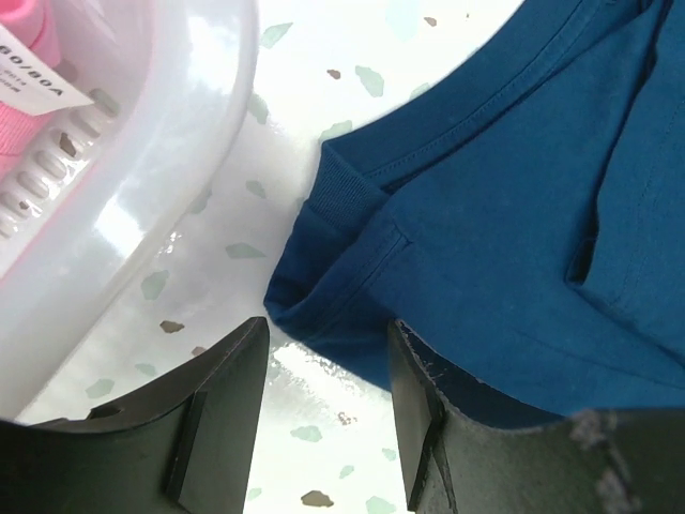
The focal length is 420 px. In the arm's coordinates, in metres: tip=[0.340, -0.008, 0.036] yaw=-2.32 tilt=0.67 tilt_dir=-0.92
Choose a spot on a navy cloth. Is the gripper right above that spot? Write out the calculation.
Navy cloth: at (505, 214)
Spot straight below the gripper: (323, 317)
Error right in the image: about 0.075 m
Error up in the image: about 0.040 m
Image right, in the arm's axes = (cos(yaw), sin(yaw)) = (cos(-2.32), sin(-2.32)) = (-0.681, -0.732)
Image up, in the arm's axes = (-sin(yaw), cos(yaw)) = (0.732, -0.681)
Move = error right * image right + error up * image up = 0.075 * (-0.681, -0.732) + 0.040 * (0.732, -0.681) = (-0.022, -0.082) m
Target = tip + move = (0.340, -0.008) + (-0.022, -0.082) = (0.318, -0.090) m
Length of the move = sqrt((-0.022)^2 + (-0.082)^2) = 0.085 m
Lined up (within 0.02 m)? 0.085 >= 0.02, so no
